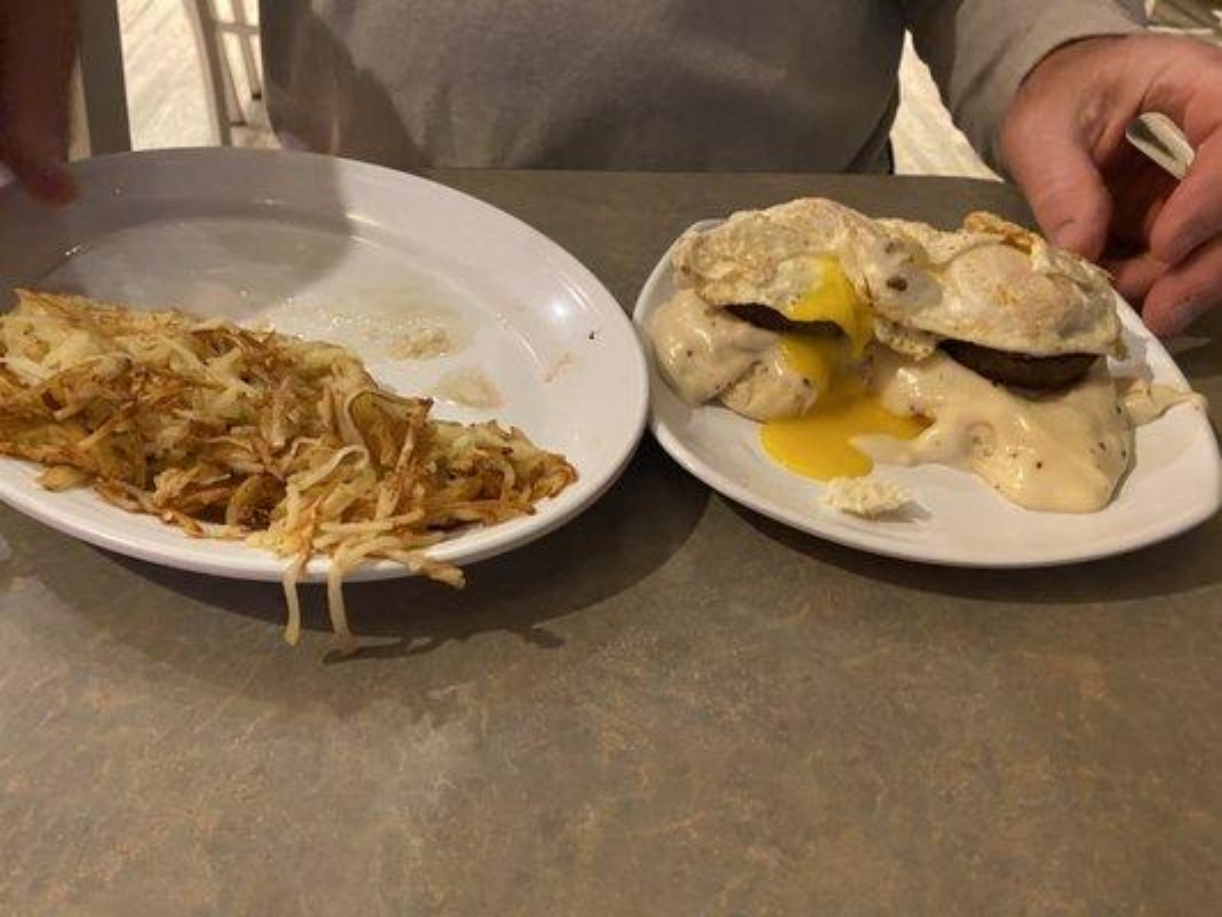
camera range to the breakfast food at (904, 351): 29in.
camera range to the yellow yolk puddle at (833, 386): 29in.
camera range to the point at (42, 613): 25in.
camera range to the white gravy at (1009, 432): 28in.
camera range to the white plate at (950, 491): 28in.
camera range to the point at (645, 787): 23in.
